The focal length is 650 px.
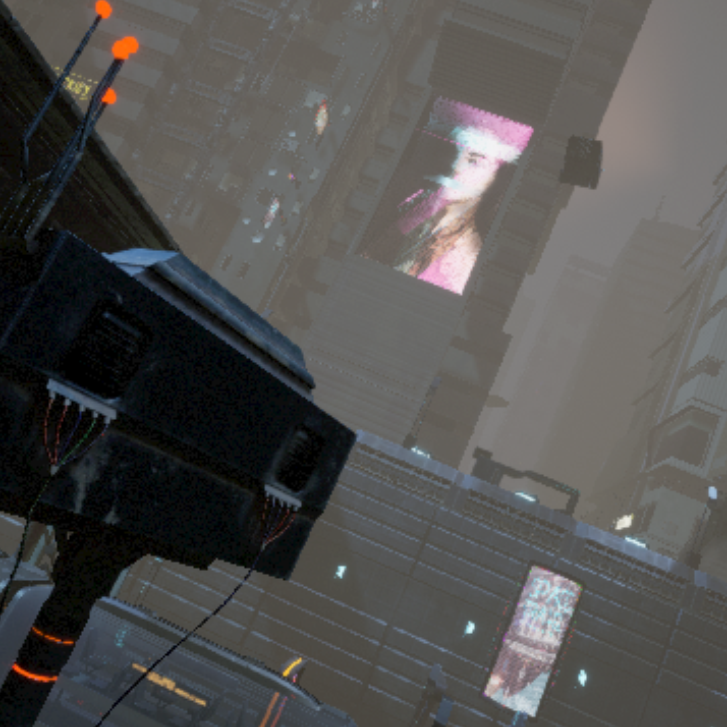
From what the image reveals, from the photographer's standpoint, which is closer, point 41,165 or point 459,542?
point 41,165

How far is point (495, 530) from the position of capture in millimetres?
30201

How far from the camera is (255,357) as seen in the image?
4.42 metres

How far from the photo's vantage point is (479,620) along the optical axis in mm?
29076

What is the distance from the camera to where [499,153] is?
224 feet

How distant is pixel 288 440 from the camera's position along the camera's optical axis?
4529 millimetres

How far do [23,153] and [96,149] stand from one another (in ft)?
22.2

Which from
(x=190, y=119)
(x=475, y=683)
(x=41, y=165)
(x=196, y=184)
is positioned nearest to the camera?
(x=41, y=165)

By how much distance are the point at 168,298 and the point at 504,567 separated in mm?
28636

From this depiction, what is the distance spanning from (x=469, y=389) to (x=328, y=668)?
2417 centimetres

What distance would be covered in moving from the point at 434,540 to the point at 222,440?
27.6m

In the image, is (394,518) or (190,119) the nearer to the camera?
(394,518)

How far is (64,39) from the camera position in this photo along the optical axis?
175 feet

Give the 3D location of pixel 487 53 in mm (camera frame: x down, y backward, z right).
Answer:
(-22035, -49435, 9090)

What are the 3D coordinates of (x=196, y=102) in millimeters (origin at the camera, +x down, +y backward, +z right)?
(-20174, -54706, -13025)

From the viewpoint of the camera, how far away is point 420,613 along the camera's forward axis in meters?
29.4

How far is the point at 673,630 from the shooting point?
2816 cm

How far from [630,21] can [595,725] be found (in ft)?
177

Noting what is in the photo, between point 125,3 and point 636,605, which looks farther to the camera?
point 125,3

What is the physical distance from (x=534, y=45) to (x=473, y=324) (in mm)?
19974

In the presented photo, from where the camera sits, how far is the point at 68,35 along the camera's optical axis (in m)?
53.9

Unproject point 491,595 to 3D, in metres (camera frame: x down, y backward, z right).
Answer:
(10.91, -29.19, 6.01)

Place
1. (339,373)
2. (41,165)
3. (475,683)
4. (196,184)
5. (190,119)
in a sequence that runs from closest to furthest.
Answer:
(41,165), (475,683), (339,373), (196,184), (190,119)
